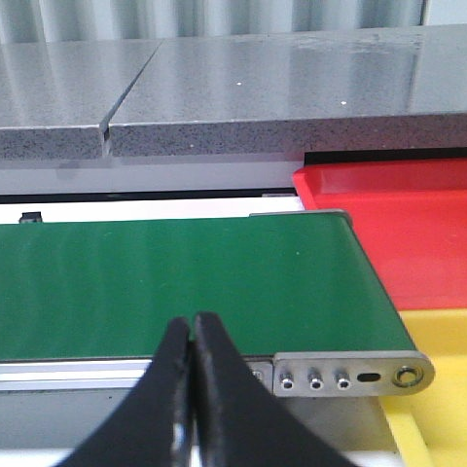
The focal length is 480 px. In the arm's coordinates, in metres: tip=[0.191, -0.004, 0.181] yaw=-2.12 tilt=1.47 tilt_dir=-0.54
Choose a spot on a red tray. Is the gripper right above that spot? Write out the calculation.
Red tray: pixel (425, 229)
Spot straight below the gripper: below the picture
Offset right in the picture ≈ 0.224 m
Offset up in the picture ≈ 0.340 m
Picture right, in the arm's axes = (cos(yaw), sin(yaw)) = (cos(-2.12), sin(-2.12)) = (-0.522, -0.853)
Picture up, in the arm's axes = (-sin(yaw), cos(yaw)) = (0.853, -0.522)
Move = offset right × picture right + offset up × picture up = 0.224 × (-0.522, -0.853) + 0.340 × (0.853, -0.522) = (0.173, -0.369) m
Goal = tip + move = (0.191, -0.004) + (0.173, -0.369) = (0.364, -0.373) m
Distance to move = √(0.173² + (-0.369)²) = 0.408 m
Lined up (within 0.02 m)? 0.408 ≥ 0.02, so no
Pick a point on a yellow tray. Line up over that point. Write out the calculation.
Yellow tray: pixel (459, 390)
Spot straight below the gripper: below the picture
Offset right in the picture ≈ 0.162 m
Offset up in the picture ≈ 0.140 m
Picture right, in the arm's axes = (cos(yaw), sin(yaw)) = (cos(-2.12), sin(-2.12)) = (-0.522, -0.853)
Picture up, in the arm's axes = (-sin(yaw), cos(yaw)) = (0.853, -0.522)
Move = offset right × picture right + offset up × picture up = 0.162 × (-0.522, -0.853) + 0.140 × (0.853, -0.522) = (0.035, -0.211) m
Goal = tip + move = (0.191, -0.004) + (0.035, -0.211) = (0.226, -0.215) m
Distance to move = √(0.035² + (-0.211)²) = 0.214 m
Lined up to begin with (within 0.02 m)? 0.214 ≥ 0.02, so no
